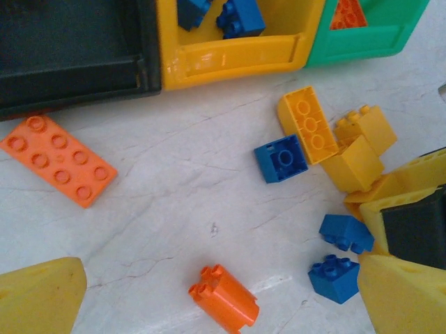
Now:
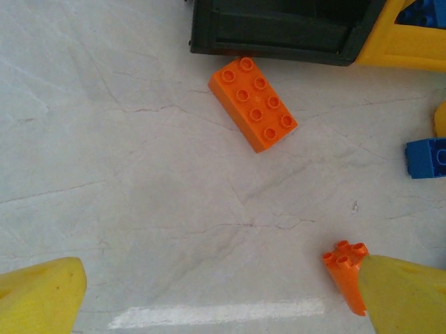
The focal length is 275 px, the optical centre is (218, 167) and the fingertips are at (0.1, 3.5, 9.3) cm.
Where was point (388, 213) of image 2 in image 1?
[251, 224]
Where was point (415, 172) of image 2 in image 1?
[267, 177]
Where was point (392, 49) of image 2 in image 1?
[194, 69]
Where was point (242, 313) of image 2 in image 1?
out of view
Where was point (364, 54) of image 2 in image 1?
[166, 81]
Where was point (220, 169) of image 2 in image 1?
[48, 238]
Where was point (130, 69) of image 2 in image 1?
out of view
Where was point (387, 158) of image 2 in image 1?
[239, 169]
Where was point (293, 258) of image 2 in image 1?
[156, 303]
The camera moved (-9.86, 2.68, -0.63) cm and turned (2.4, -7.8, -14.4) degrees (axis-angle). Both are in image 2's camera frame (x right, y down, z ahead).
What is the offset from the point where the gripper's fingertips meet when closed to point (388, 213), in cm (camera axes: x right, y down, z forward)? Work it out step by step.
In image 1: (251, 224)
Lens distortion: small
Without the rotation = (251, 224) rotated by (-2.4, 7.8, 14.4) degrees = (273, 249)
Shift in x = 273 − 388 = -115 px
Pixels from centre = 273 − 218 = 55 px
Depth = (focal length × move right − pixels from centre × move ahead) / shift = (275 × (-9.86) − 55 × (-0.63)) / (-115) = (-2711.5 − (-34.65)) / (-115) = -2676.85 / (-115) = 23.3 cm
Right of the camera ≈ 14.6 cm
Down from the camera ≈ 4.0 cm
From the fingertips = (right, down, depth) − fingertips = (14.6, 4.0, 23.3) − (0.1, 3.5, 9.3) = (14.5, 0.5, 14.0) cm
Between the fingers? no
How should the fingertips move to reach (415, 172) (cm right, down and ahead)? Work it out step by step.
In image 1: (267, 177)
Lens distortion: small
Without the rotation = (267, 177) rotated by (-2.4, 7.8, 14.4) degrees = (301, 206)
Shift in x = 301 − 415 = -114 px
Pixels from centre = 301 − 218 = 83 px
Depth = (focal length × move right − pixels from centre × move ahead) / shift = (275 × (-9.86) − 83 × (-0.63)) / (-114) = (-2711.5 − (-52.29)) / (-114) = -2659.21 / (-114) = 23.3 cm
Right of the camera ≈ 16.9 cm
Down from the camera ≈ 0.4 cm
From the fingertips = (right, down, depth) − fingertips = (16.9, 0.4, 23.3) − (0.1, 3.5, 9.3) = (16.8, -3.1, 14.0) cm
Between the fingers? no
